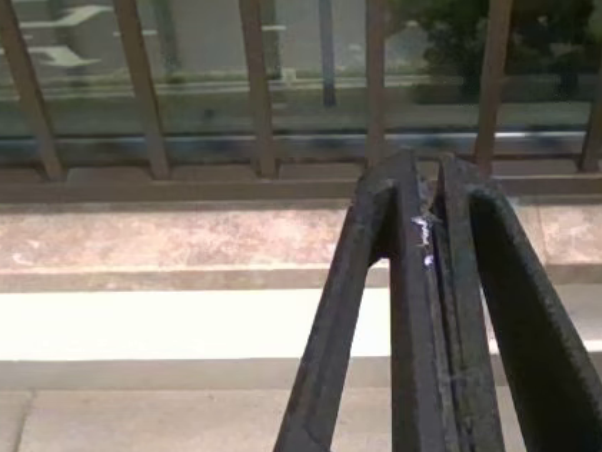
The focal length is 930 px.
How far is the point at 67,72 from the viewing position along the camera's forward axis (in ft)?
3.37

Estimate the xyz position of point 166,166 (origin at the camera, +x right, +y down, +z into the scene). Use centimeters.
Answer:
(-15.3, -7.0, 108.6)

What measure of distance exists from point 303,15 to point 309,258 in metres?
0.28

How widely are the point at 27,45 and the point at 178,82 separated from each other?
0.529ft

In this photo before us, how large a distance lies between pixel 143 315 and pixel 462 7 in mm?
559

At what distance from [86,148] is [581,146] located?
0.58 m

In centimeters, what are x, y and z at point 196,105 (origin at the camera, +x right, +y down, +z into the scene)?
(-11.5, -13.8, 105.7)

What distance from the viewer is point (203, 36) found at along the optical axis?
0.98 m

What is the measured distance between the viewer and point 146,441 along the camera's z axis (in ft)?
4.06

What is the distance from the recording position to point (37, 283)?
109.8 cm

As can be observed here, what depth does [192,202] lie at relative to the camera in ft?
3.67

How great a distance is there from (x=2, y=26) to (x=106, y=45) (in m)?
0.10

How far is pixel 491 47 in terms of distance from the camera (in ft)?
3.15

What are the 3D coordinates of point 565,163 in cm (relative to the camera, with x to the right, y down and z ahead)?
(31.4, -7.4, 108.0)

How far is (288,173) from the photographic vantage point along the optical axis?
1099 millimetres

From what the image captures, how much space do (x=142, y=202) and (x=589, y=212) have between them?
0.53 meters

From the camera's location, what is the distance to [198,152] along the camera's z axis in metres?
1.10

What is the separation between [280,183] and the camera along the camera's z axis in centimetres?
109.4
